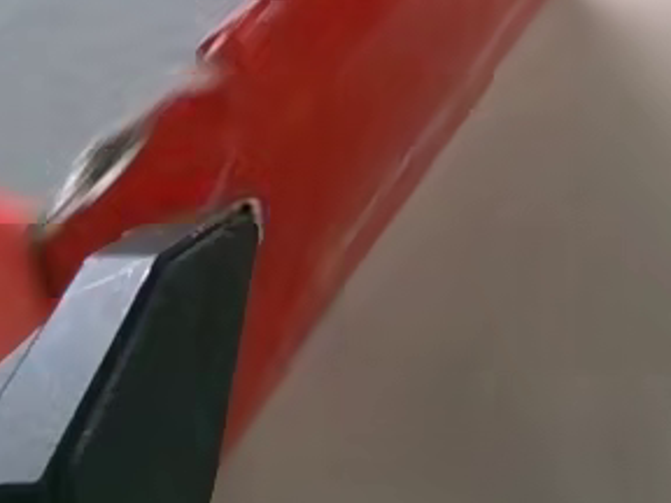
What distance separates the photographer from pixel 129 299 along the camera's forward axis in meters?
0.075

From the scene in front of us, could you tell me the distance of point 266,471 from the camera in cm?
16.3

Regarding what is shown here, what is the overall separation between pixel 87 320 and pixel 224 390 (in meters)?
0.023

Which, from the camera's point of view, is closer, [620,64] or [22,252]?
[22,252]

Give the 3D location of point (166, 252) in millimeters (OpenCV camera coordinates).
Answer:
(-14, 0, 81)

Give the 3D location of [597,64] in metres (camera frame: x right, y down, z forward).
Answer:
(0.067, -0.048, 0.227)

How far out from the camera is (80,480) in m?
0.066

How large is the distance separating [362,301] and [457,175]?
1.59 inches

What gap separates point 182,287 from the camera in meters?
0.081

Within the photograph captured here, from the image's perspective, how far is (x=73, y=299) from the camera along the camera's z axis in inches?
3.05

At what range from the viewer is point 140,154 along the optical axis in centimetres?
11.2

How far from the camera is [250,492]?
0.160 metres

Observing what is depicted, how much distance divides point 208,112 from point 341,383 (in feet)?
0.228

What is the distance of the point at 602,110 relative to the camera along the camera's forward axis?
0.708 ft

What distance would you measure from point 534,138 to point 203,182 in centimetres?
10.9

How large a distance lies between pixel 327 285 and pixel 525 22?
0.098 meters

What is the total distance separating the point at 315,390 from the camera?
17.3 cm

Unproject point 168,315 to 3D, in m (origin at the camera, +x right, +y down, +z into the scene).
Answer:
(-0.013, 0.005, 0.078)
